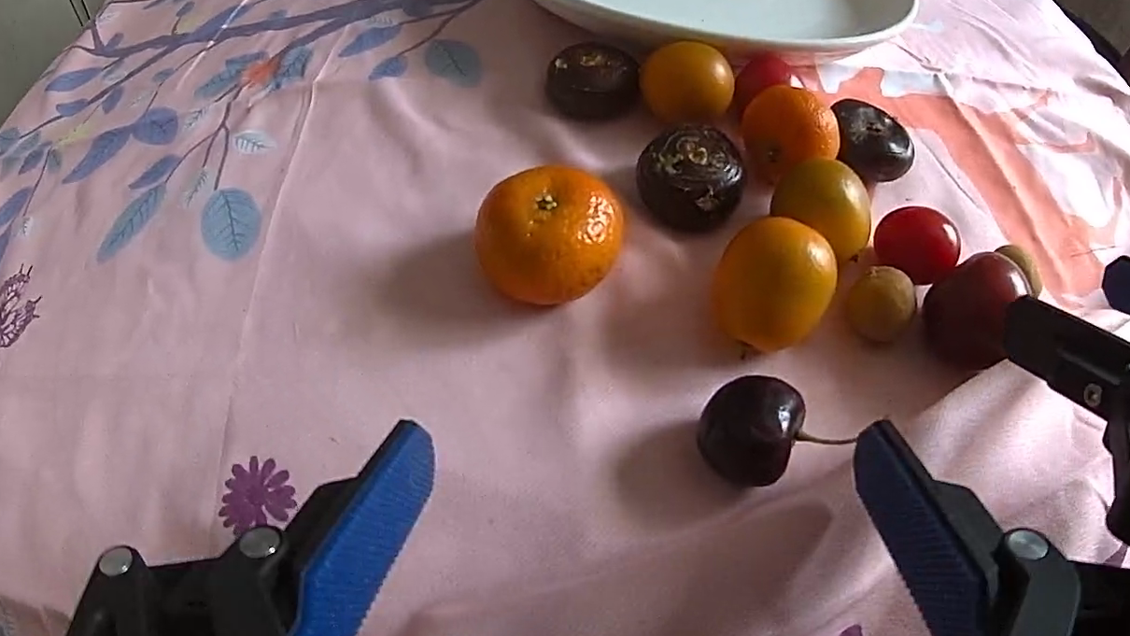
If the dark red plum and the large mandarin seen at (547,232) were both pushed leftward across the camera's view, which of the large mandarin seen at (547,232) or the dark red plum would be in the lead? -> The large mandarin
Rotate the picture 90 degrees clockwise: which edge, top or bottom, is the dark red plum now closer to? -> Bottom
